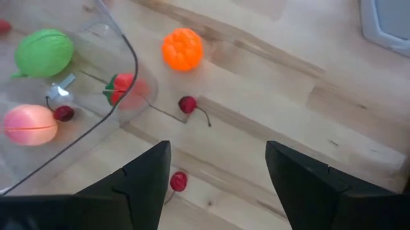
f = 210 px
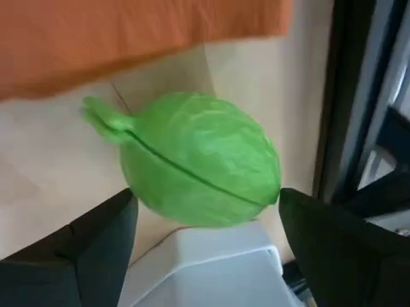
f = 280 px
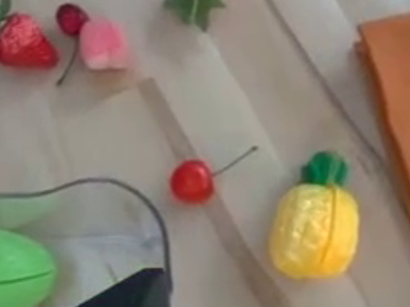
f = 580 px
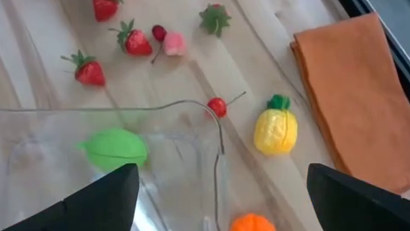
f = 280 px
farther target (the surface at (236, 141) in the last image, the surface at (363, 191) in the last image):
the surface at (236, 141) in the last image
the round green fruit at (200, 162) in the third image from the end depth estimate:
0.09 m
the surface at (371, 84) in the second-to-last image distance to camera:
0.37 m
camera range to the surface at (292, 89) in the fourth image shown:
0.38 m
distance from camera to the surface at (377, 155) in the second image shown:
0.18 m
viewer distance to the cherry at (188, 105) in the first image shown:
0.26 m
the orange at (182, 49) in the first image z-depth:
0.25 m
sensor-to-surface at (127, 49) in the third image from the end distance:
0.08 m
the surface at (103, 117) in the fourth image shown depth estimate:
0.35 m
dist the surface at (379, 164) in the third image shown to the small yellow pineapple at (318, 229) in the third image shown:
0.08 m
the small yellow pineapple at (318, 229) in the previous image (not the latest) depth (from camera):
0.30 m
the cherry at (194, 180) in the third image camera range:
0.34 m
